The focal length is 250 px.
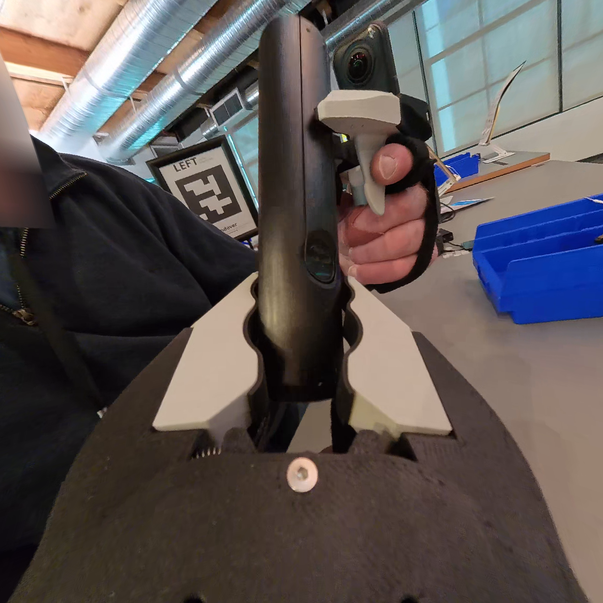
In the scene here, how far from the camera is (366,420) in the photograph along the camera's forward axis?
6.9 cm

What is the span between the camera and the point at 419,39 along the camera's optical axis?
3754mm

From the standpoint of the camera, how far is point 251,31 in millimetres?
2761

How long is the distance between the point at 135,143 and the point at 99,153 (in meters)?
0.63

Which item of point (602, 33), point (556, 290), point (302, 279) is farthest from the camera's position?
point (602, 33)

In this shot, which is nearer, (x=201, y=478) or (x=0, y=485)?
(x=201, y=478)

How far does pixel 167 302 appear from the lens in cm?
33.0

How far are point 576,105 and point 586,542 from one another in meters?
5.59

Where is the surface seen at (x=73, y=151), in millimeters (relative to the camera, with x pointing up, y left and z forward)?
(2167, 3304, 3664)

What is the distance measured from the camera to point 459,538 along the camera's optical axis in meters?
0.04

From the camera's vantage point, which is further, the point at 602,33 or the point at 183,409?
the point at 602,33

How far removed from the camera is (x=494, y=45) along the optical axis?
11.522 feet

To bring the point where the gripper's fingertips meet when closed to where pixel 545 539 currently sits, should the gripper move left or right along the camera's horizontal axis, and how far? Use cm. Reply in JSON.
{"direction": "right", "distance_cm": 4.3}

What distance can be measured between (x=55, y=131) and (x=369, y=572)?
198.01 inches

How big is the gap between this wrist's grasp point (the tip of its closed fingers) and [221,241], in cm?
32.4

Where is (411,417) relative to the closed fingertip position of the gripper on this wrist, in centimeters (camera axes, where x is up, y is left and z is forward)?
(-4.4, -2.7, -8.8)

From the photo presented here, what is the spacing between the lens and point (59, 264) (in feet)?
0.88

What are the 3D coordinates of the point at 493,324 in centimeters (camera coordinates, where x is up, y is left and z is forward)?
(-3.5, -28.6, 37.7)

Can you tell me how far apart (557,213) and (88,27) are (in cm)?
454.7

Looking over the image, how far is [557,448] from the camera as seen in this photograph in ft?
0.70

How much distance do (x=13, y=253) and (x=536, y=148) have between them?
217.77 inches

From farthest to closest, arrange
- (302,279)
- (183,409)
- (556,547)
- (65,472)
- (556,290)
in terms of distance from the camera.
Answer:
(556,290)
(65,472)
(302,279)
(183,409)
(556,547)

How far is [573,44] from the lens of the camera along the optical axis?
3.23 m

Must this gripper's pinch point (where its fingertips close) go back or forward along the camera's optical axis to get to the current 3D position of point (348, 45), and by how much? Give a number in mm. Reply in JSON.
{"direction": "forward", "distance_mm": 46}

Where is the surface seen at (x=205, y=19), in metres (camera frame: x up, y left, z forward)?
(3.370, 1.148, 3.018)

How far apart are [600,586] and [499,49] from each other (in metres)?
5.59

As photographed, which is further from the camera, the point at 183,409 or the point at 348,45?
the point at 348,45
